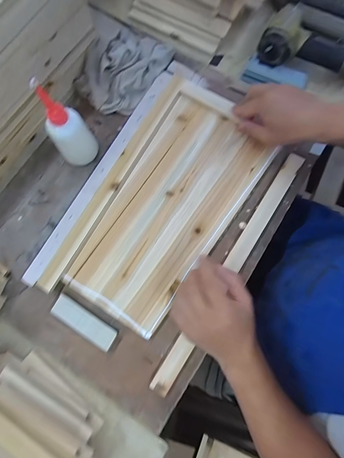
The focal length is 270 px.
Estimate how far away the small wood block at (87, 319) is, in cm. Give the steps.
Edges: (55, 302), (113, 343)
Actual span ≈ 11.2 cm
Span in pixels = √((113 - 55)² + (343 - 302)²) = 71 px
Distance = focal length × actual span / span in pixels = 270 × 11.2 / 71 = 42.6 cm
